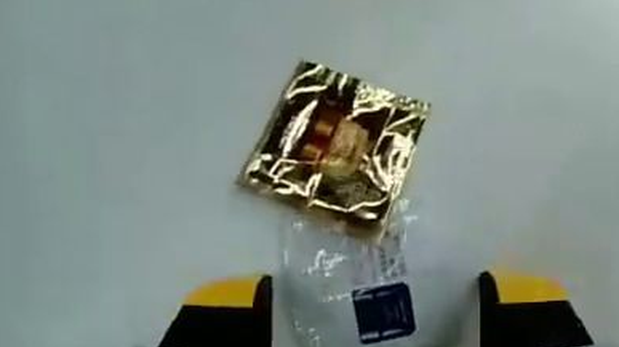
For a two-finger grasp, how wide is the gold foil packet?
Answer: About 6.2 centimetres.
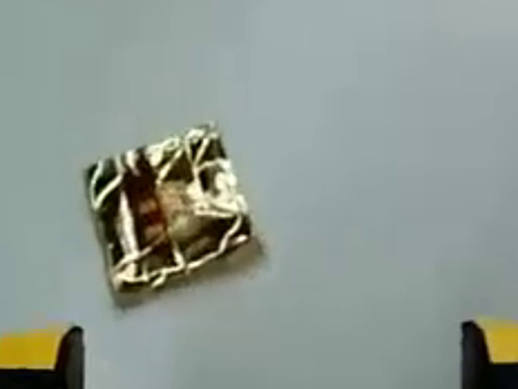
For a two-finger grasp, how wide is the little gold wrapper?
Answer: About 6.0 centimetres.
